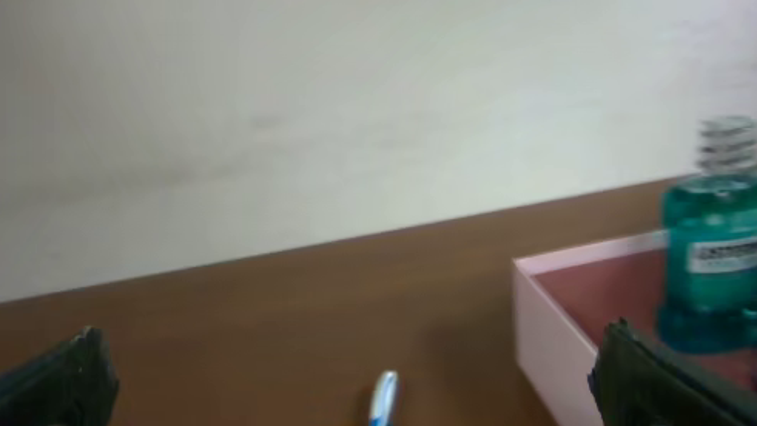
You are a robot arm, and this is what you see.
How far vertically does the toothbrush at pixel <384, 391> sit from the gripper's forward line, in the gripper's own frame?
Options: 0.22m up | 0.22m down
0.22m down
What's the lateral misalignment of the toothbrush at pixel <384, 391> relative to the jaws?
0.02m to the right
